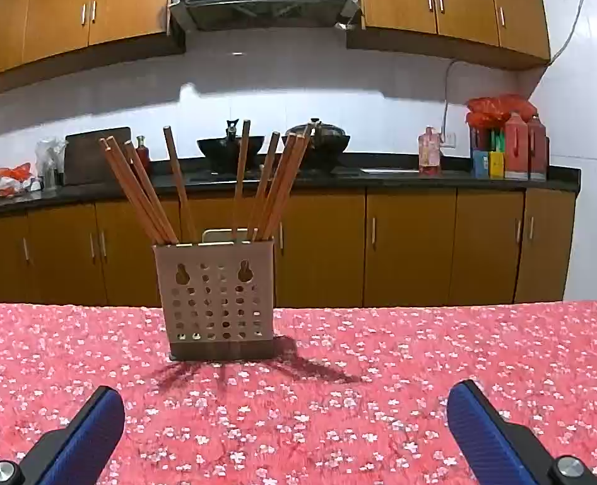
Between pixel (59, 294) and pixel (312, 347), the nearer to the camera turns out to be pixel (312, 347).
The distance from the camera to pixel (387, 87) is 202 centimetres.
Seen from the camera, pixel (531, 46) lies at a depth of 165 centimetres.
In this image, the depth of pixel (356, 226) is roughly 159 centimetres.
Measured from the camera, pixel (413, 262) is 164 centimetres away.
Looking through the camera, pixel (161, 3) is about 150 centimetres away.
